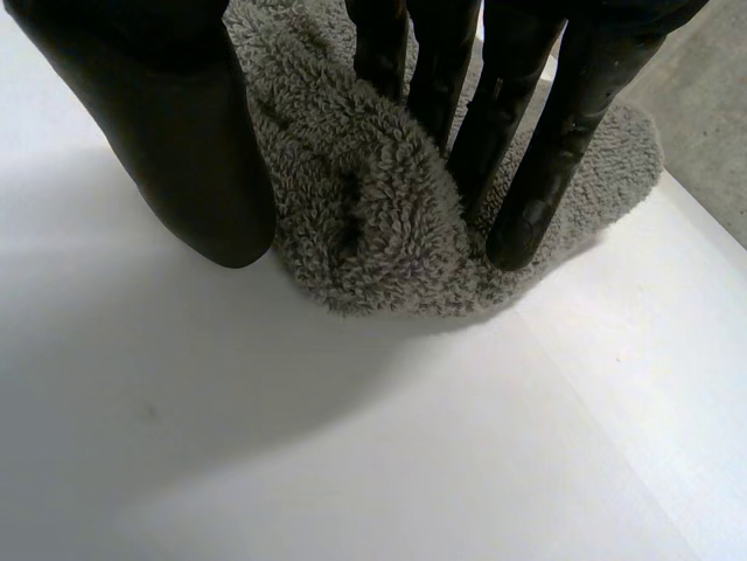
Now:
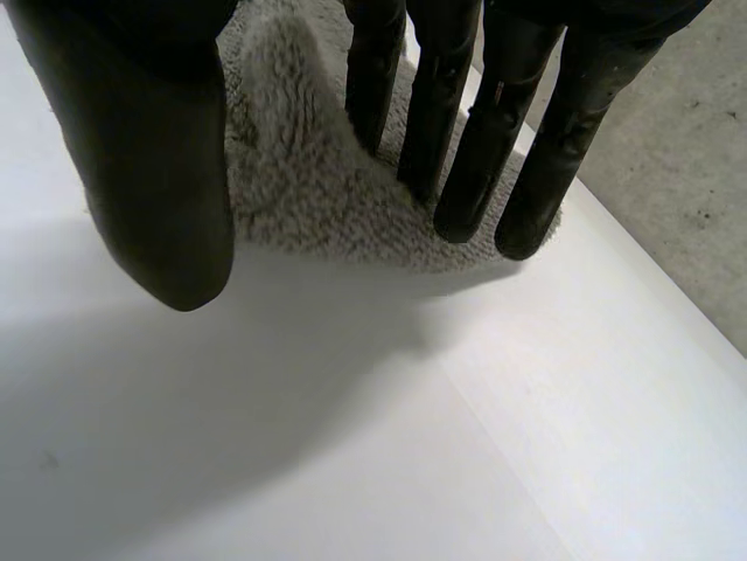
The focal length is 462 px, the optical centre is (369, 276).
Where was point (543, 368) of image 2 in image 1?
[633, 342]
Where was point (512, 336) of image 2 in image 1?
[599, 307]
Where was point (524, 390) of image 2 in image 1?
[616, 365]
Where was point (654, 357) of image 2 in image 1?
[742, 333]
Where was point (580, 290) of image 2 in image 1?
[660, 261]
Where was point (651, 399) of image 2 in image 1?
out of view
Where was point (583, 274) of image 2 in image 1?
[660, 244]
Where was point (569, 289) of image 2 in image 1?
[648, 259]
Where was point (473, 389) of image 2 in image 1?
[564, 363]
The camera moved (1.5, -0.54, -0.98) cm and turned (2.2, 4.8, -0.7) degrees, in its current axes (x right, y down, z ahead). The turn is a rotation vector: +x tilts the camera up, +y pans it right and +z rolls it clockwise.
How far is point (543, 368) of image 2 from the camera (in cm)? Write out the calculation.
Same point in image 1: (633, 342)
Lens distortion: small
Corrected for the turn = (633, 342) rotated by (-2.2, -4.8, 0.7) degrees = (584, 360)
Shift in x = 584 − 543 = 41 px
Pixels from centre = 584 − 369 = 215 px
Depth = (focal length × move right − pixels from centre × move ahead) ÷ shift = (462 × 1.5 − 215 × (-0.98)) ÷ 41 = (693 − (-210.7)) ÷ 41 = 903.7 ÷ 41 = 22.0 cm
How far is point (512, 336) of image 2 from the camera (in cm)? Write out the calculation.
Same point in image 1: (599, 307)
Lens distortion: small
Corrected for the turn = (599, 307) rotated by (-2.2, -4.8, 0.7) degrees = (553, 326)
Shift in x = 553 − 512 = 41 px
Pixels from centre = 553 − 369 = 184 px
Depth = (focal length × move right − pixels from centre × move ahead) ÷ shift = (462 × 1.5 − 184 × (-0.98)) ÷ 41 = (693 − (-180.32)) ÷ 41 = 873.32 ÷ 41 = 21.3 cm
